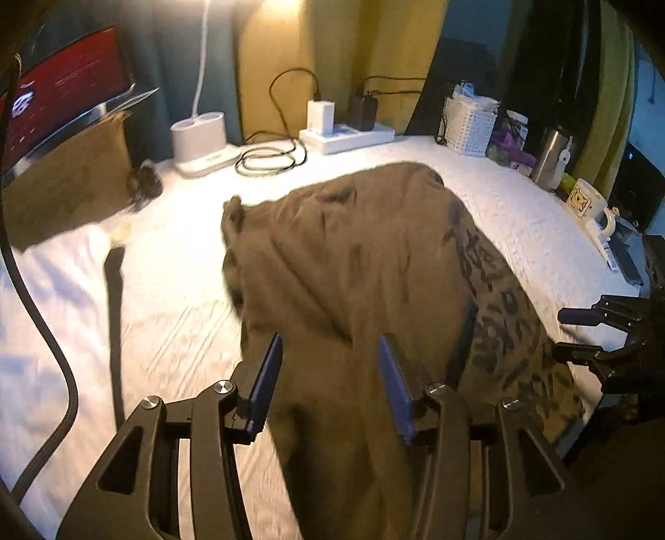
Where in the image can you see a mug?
[586, 204]

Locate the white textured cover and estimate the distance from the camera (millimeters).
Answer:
(174,299), 185 millimeters

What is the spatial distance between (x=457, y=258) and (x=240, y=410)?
0.20 meters

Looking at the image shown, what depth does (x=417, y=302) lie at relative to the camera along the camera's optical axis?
0.562 ft

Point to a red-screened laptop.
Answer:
(69, 90)

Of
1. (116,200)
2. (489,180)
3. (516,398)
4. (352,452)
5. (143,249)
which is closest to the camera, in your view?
(352,452)

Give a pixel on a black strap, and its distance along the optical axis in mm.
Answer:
(114,290), 176 mm

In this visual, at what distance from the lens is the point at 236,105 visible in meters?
0.34

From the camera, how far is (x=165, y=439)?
0.06m

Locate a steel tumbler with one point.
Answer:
(550, 158)

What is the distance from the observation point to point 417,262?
0.20 meters

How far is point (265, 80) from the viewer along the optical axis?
0.32 m

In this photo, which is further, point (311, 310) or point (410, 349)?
point (311, 310)

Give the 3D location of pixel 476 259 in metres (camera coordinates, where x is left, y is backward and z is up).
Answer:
(-0.146, -0.227, 0.016)

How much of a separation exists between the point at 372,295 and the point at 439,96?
521 millimetres

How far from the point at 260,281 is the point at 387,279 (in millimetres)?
92

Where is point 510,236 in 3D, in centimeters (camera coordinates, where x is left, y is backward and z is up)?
(-24.7, -28.8, 5.5)

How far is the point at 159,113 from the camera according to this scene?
27.6 cm

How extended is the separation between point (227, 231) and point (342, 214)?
0.345 ft

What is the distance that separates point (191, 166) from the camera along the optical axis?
1.042 ft

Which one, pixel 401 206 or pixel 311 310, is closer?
pixel 311 310

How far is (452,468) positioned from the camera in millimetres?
44
